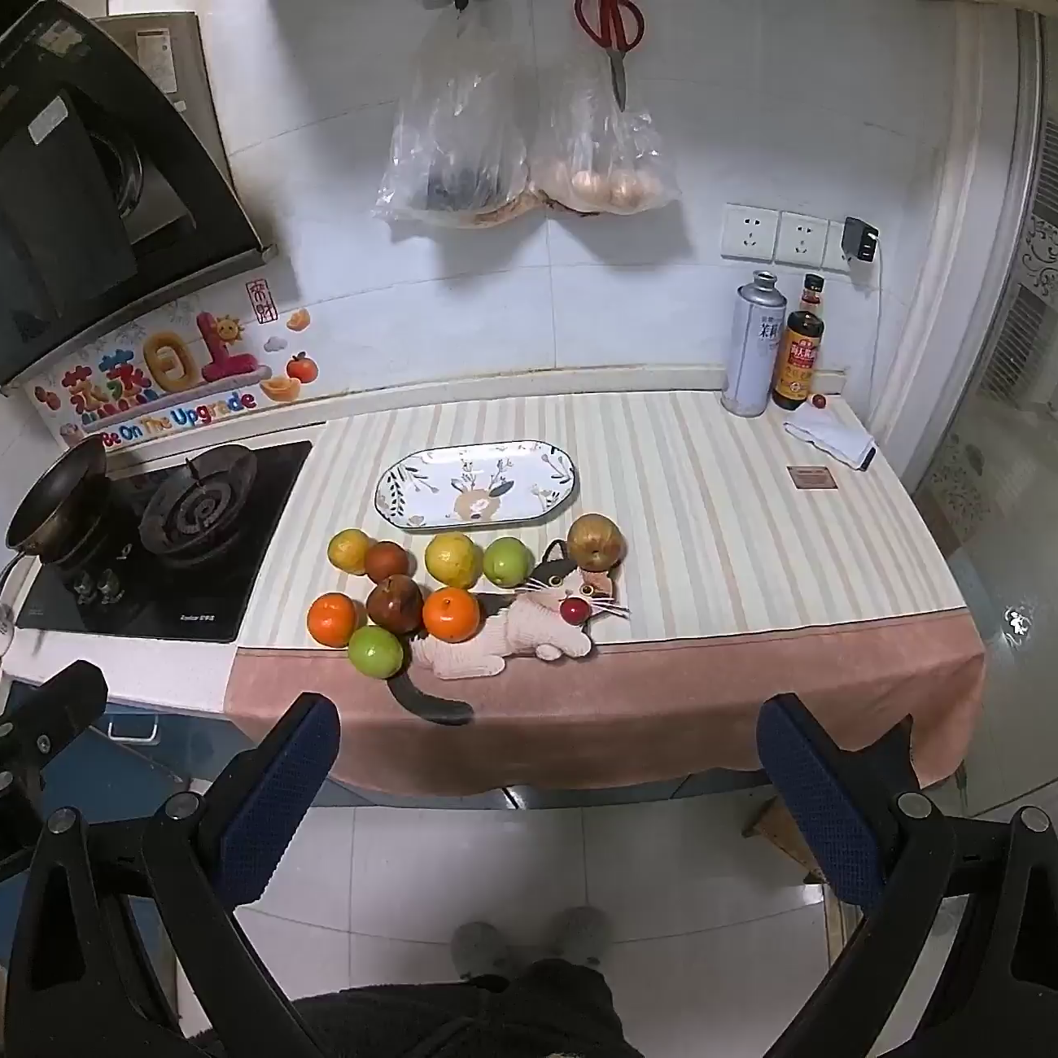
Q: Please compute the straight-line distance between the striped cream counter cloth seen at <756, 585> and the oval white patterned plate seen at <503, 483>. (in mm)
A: Just about 371 mm.
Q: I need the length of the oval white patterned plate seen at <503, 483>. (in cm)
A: It's about 28.5 cm long.
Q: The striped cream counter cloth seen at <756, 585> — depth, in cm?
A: I'd estimate 58.1 cm.
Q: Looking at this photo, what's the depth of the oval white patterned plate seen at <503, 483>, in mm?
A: That's 708 mm.
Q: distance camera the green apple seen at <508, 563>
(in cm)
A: 58.0 cm from the camera.
